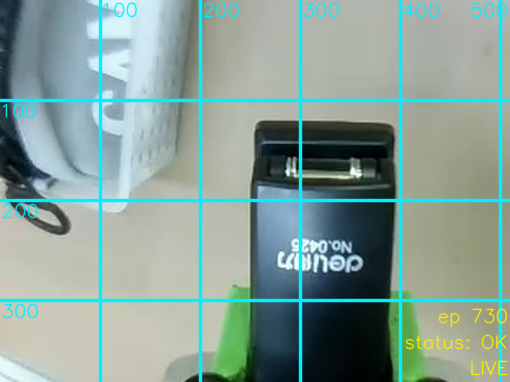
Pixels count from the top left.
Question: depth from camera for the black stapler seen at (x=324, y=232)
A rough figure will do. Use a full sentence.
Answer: From the lens, the black stapler seen at (x=324, y=232) is about 108mm away.

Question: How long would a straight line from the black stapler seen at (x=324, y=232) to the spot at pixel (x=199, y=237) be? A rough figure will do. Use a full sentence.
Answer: A string stretched from the black stapler seen at (x=324, y=232) to the spot at pixel (x=199, y=237) would measure 249mm.

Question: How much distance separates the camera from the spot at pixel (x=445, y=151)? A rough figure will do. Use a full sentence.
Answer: Relative to the camera, the spot at pixel (x=445, y=151) sits at a depth of 296mm.

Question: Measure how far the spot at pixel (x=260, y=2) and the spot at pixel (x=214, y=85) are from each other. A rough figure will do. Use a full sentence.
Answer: The distance from the spot at pixel (x=260, y=2) to the spot at pixel (x=214, y=85) is 53mm.

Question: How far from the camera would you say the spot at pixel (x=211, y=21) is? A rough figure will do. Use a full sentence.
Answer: The camera's distance to the spot at pixel (x=211, y=21) comes out to 319mm.

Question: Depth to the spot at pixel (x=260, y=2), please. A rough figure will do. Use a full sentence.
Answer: Seen from the camera, the spot at pixel (x=260, y=2) lies at a depth of 307mm.

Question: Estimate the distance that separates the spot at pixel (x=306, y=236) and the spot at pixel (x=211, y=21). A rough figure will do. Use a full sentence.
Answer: The distance from the spot at pixel (x=306, y=236) to the spot at pixel (x=211, y=21) is 236mm.

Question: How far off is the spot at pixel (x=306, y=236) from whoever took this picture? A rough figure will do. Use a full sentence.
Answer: Seen from the camera, the spot at pixel (x=306, y=236) lies at a depth of 109mm.

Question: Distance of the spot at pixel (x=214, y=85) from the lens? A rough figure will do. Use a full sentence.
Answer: In camera coordinates, the spot at pixel (x=214, y=85) has a depth of 327mm.

